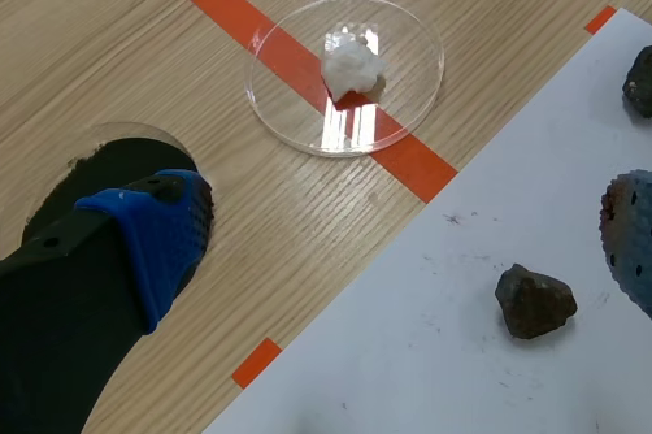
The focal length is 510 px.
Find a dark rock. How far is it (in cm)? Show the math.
Location: (537, 302)
Opposite edges: (524, 267), (548, 332)
Size in the image = sqrt((548 - 524)**2 + (332 - 267)**2) = 69 px
Physical size ~ 2.4 cm
Distance = focal length * physical size / size in the image = 510 * 2.4 / 69 = 17.7 cm
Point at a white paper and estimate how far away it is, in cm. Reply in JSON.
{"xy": [404, 395], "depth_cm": 18.2}
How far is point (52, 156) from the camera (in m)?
0.233
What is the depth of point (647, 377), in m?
0.178
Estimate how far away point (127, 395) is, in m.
0.191
